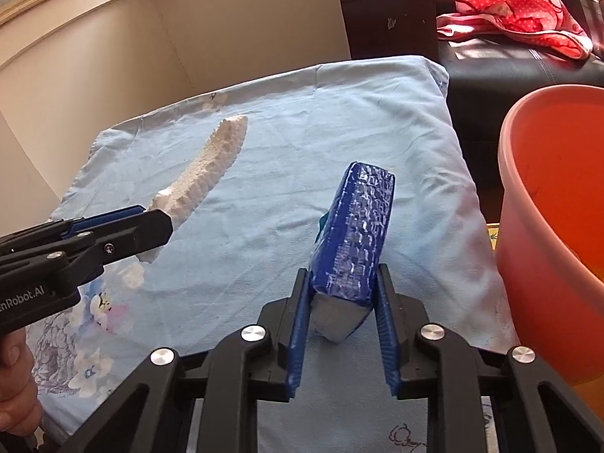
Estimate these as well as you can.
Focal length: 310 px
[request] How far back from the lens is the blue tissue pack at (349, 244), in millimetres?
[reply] 118 mm.
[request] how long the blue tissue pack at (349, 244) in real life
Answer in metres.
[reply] 0.086 m.
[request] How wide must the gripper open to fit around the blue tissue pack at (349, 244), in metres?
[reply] 0.025 m.
